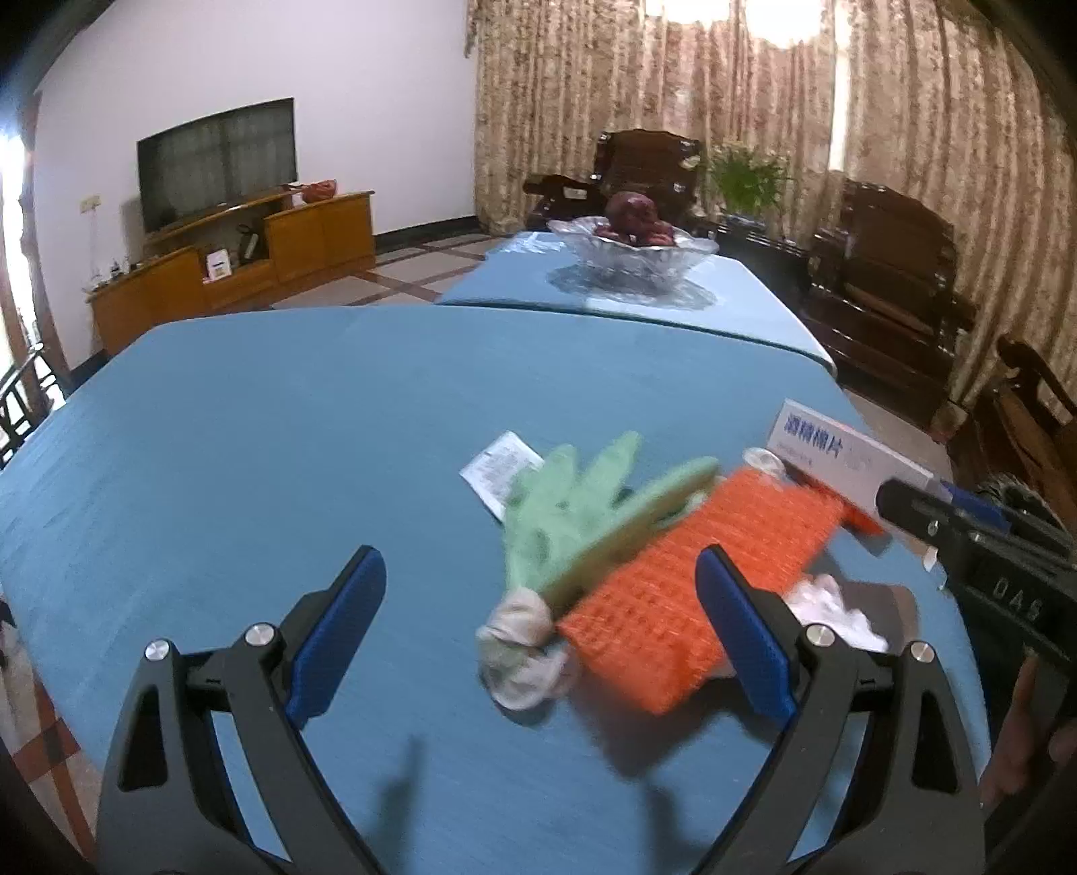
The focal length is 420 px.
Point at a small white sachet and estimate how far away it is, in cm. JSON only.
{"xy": [501, 464], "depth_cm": 27.5}
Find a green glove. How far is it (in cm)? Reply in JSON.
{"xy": [579, 511], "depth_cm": 20.3}
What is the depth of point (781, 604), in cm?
7.6
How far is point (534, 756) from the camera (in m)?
0.14
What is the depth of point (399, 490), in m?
0.27
